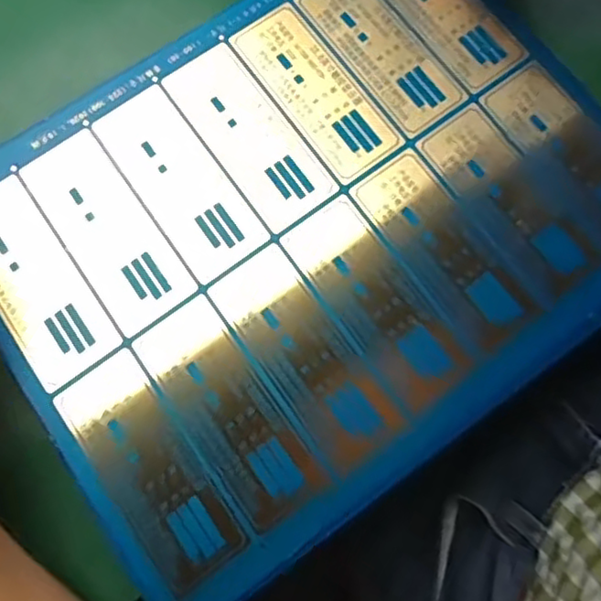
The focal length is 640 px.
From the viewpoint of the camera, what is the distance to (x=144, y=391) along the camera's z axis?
294mm

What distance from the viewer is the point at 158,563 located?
28.0 cm

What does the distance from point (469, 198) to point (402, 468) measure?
0.128 meters

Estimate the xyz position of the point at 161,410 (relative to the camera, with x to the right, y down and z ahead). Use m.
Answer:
(-0.062, 0.047, 0.293)

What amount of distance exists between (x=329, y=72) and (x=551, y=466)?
0.266 metres

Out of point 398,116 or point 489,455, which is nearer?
point 398,116

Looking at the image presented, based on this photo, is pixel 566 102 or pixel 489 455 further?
pixel 489 455

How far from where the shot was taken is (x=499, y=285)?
0.307 meters

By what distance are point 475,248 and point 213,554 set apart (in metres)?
0.177

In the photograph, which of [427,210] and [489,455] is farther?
[489,455]

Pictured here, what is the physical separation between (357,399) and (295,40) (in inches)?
7.07

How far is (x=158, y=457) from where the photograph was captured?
0.290m

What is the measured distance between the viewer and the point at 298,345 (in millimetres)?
298

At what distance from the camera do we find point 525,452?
1.383 ft

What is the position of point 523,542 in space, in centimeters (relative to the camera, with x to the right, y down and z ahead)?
(12.6, 13.4, 39.6)

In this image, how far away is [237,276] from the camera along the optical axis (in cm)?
30.0

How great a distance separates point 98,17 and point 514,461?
368mm

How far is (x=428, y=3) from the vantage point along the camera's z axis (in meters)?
0.325

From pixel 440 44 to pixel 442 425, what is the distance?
18.9 cm

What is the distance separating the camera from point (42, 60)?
0.350 metres

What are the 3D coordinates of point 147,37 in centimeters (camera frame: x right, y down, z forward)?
(-8.8, -15.2, 35.1)

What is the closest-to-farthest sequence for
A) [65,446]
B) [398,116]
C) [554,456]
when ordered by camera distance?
[65,446], [398,116], [554,456]

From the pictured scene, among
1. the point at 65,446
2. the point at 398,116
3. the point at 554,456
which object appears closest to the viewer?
the point at 65,446
